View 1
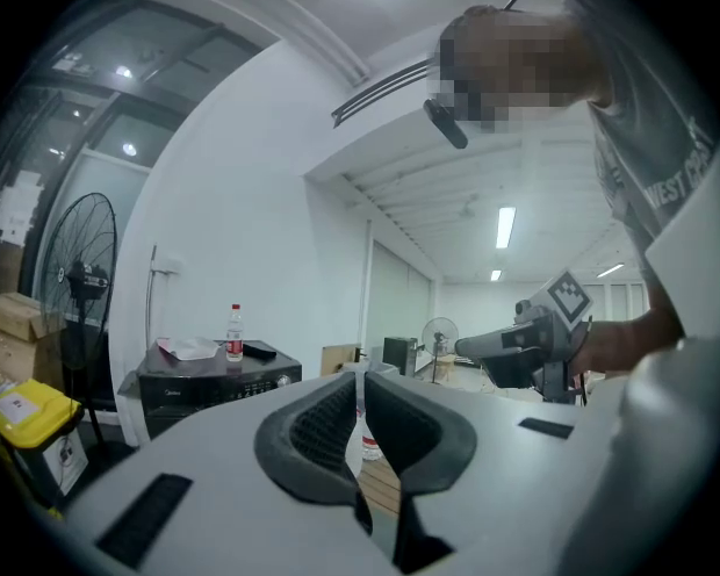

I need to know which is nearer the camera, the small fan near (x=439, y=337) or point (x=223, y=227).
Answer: The closer one is point (x=223, y=227).
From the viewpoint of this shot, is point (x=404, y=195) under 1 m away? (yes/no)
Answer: no
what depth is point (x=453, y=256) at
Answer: Depth: 3.63 m.
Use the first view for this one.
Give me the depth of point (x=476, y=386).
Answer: Looks like 2.95 m.
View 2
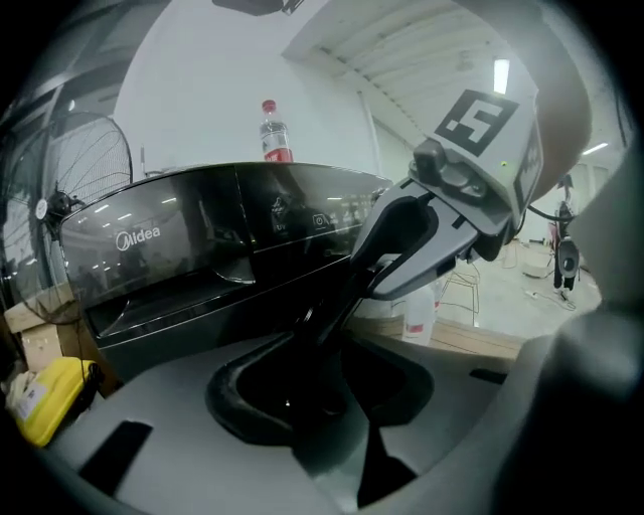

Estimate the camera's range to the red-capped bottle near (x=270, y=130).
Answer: The depth is 0.26 m.
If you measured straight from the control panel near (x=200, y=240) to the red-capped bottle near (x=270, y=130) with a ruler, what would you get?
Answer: Looks like 0.30 m.
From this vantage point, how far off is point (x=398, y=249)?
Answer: Approximately 0.17 m.
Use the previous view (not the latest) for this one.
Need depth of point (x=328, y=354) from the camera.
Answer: Maybe 1.74 m.
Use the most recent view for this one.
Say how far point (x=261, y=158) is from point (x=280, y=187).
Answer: They're about 0.91 m apart.
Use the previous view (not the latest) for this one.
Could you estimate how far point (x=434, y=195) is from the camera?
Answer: Its depth is about 1.92 m.
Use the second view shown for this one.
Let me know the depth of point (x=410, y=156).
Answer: It's about 2.65 m away.
